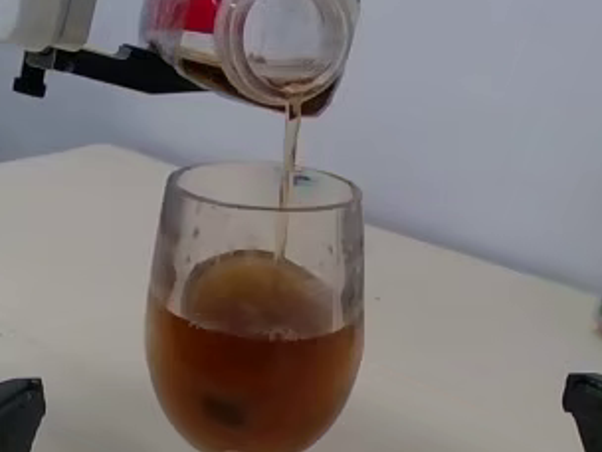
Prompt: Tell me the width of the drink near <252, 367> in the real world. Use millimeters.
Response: 65 mm.

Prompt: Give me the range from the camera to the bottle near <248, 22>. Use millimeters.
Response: 219 mm.

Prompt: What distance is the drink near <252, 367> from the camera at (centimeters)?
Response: 22.1 cm.

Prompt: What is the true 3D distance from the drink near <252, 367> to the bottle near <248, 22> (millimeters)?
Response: 98 mm.

